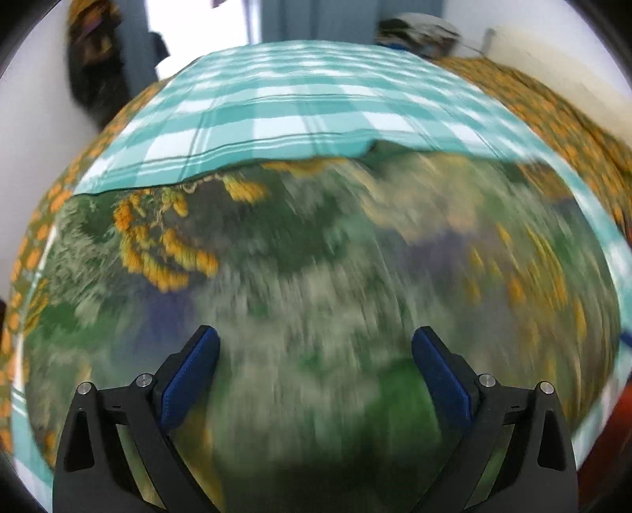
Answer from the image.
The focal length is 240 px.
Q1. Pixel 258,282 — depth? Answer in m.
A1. 0.148 metres

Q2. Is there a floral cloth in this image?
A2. yes

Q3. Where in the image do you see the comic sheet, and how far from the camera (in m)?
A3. not visible

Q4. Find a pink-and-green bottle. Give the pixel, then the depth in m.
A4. pink-and-green bottle not found

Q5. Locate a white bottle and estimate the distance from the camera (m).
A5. not found

